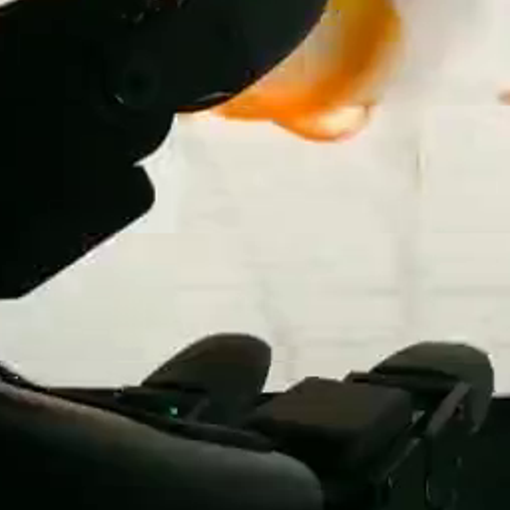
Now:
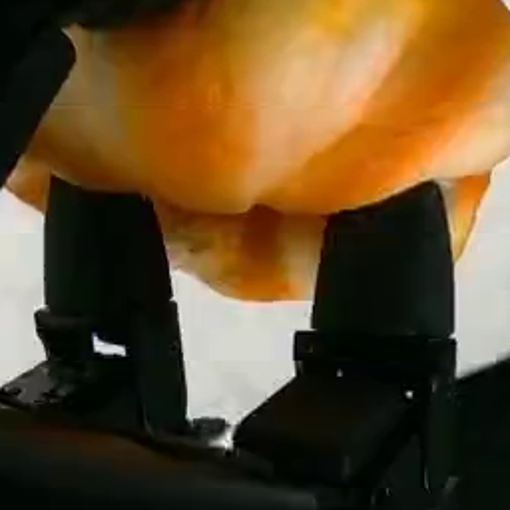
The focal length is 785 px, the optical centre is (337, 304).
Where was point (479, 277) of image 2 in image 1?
[502, 329]
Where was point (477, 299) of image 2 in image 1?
[495, 344]
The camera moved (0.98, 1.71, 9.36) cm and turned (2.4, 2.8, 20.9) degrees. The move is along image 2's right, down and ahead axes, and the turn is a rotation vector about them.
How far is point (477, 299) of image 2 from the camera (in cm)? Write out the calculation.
Same point in image 1: (495, 344)
Lens distortion: small
With the camera's turn undone = (495, 344) rotated by (-2.4, -2.8, -20.9) degrees = (466, 324)
Parallax in y = 324 − 299 = 25 px
Pixels from centre = 324 − 304 = 20 px
Depth = (focal length × move down − pixels from centre × move ahead) / parallax = (785 × 1.71 − 20 × 9.36) / 25 = (1342.35 − 187.2) / 25 = 1155.15 / 25 = 46.2 cm
